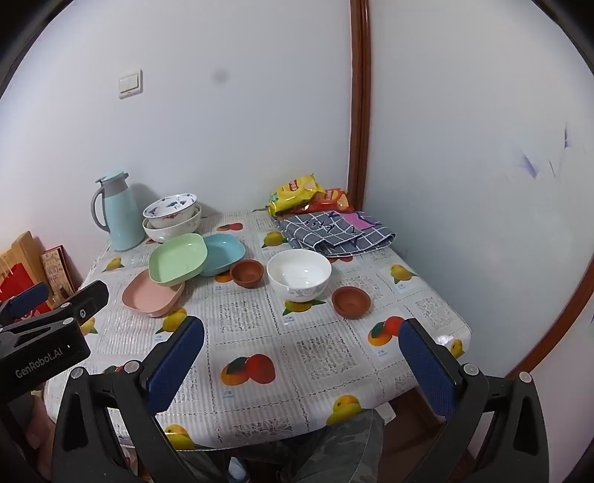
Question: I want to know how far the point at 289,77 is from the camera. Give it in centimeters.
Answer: 61 centimeters

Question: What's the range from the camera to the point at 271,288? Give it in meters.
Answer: 0.47 meters

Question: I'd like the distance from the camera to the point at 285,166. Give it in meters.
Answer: 0.78 meters

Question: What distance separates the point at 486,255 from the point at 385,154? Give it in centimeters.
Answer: 47 centimeters

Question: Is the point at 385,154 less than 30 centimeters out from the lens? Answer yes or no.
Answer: No

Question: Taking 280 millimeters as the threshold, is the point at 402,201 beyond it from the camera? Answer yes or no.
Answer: Yes

